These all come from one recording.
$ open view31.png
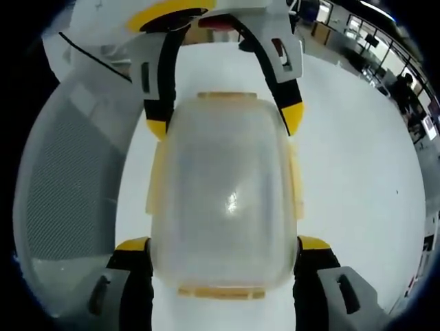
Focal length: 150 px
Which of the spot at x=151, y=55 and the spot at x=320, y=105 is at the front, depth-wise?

the spot at x=151, y=55

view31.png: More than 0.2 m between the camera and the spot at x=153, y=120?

no

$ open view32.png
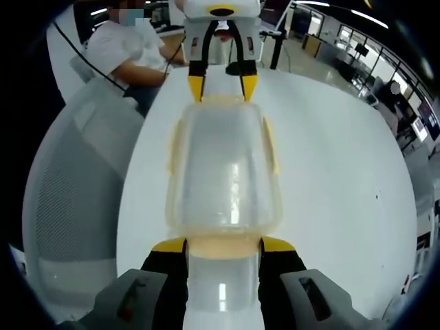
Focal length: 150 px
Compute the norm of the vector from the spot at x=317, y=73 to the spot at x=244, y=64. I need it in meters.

about 3.294 m

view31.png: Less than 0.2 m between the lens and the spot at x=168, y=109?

yes

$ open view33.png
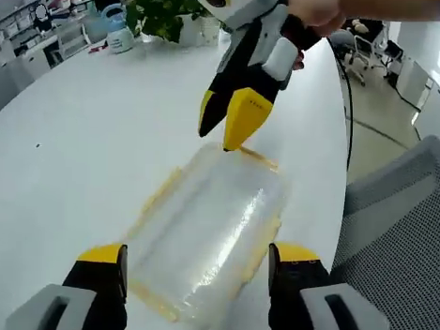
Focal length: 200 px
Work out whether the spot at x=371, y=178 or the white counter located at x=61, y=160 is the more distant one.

the white counter located at x=61, y=160

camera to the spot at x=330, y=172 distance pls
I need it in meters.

about 0.290 m

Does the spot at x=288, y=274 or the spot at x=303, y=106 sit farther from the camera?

the spot at x=303, y=106

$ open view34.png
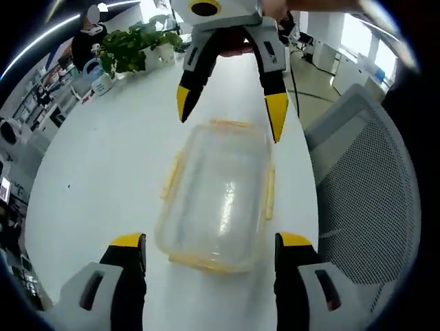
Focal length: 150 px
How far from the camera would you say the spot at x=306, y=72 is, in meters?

about 1.963 m

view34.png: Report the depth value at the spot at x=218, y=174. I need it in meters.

about 0.235 m

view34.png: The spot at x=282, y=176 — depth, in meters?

about 0.224 m

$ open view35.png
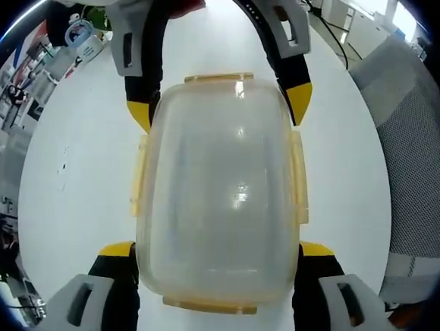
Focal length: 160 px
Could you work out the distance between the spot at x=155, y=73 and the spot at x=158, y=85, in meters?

about 0.013 m

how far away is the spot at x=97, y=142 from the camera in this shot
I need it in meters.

about 0.217 m

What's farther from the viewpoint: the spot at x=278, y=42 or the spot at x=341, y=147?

the spot at x=341, y=147

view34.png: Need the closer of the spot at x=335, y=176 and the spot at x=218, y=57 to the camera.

the spot at x=335, y=176

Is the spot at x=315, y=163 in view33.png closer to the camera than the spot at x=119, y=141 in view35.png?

no

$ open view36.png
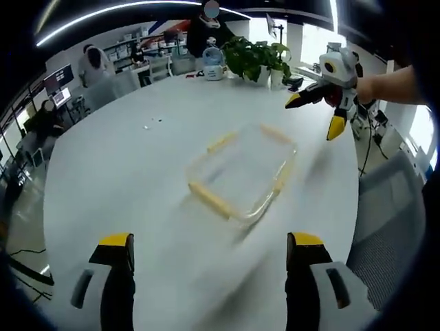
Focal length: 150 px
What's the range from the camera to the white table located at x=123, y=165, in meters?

about 0.293 m

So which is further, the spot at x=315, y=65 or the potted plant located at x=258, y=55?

the spot at x=315, y=65

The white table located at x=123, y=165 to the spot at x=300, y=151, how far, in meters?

about 0.427 m

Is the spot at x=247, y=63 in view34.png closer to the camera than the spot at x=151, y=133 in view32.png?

no

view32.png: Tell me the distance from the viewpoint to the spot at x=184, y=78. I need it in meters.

about 0.373 m

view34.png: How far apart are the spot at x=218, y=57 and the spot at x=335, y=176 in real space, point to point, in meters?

about 0.618 m

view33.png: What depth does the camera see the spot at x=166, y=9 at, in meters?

about 0.456 m

